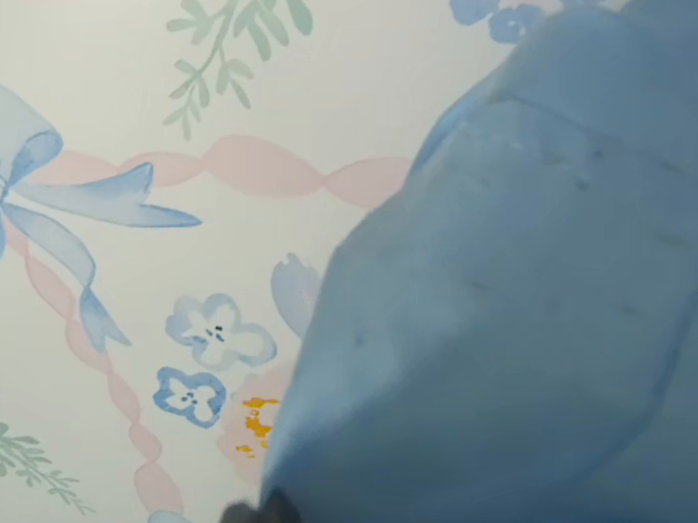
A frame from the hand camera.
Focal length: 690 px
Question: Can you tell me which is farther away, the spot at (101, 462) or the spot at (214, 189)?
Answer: the spot at (101, 462)

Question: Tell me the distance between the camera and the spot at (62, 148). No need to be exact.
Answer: 379 millimeters

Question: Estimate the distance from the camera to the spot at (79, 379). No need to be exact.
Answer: 519 millimeters

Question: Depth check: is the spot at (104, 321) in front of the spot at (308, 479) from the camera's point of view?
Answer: no

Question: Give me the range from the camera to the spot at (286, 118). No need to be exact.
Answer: 349 millimeters

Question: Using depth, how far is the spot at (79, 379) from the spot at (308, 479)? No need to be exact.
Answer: 463 millimeters

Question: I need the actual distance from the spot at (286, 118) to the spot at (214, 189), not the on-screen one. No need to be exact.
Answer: 65 millimeters

